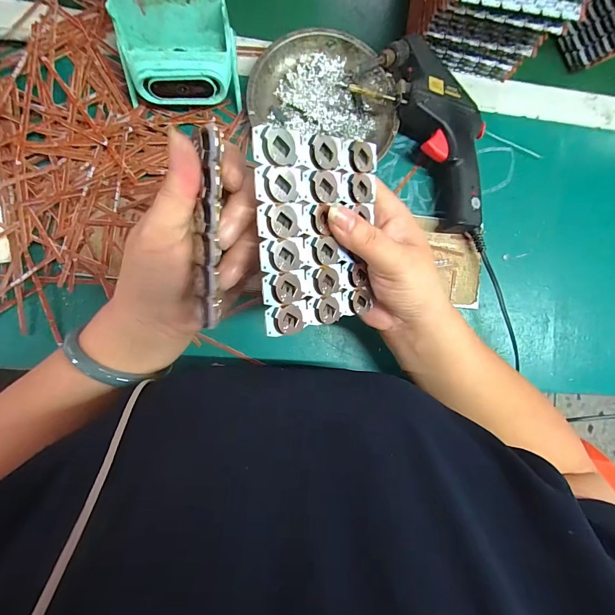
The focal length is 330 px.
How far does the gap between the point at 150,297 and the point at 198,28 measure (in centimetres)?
23.9

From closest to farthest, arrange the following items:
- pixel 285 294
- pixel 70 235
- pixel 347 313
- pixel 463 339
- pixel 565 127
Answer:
pixel 285 294 → pixel 347 313 → pixel 463 339 → pixel 70 235 → pixel 565 127

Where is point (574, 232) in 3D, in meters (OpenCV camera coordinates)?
(0.296, -0.084, 0.369)

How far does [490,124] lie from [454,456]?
353mm

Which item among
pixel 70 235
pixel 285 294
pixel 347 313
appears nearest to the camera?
pixel 285 294

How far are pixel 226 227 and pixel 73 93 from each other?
250mm

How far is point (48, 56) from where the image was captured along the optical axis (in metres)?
0.299

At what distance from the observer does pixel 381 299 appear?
0.733 ft

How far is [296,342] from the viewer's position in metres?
0.325

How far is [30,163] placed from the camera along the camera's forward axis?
29.0cm

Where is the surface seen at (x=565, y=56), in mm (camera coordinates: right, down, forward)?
(296, -287, 381)

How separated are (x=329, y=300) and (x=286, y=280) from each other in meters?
0.036

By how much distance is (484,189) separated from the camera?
1.183 ft

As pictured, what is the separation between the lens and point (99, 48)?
309mm

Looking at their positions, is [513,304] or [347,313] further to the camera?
[513,304]

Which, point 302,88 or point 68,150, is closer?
point 68,150

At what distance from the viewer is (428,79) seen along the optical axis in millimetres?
310

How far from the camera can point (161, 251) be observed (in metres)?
0.185

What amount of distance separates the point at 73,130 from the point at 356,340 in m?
0.321

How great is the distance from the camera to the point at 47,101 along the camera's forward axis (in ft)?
0.974

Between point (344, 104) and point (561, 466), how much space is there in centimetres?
37.2

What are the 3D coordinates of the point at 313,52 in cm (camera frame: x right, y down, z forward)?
(0.6, -25.3, 33.1)
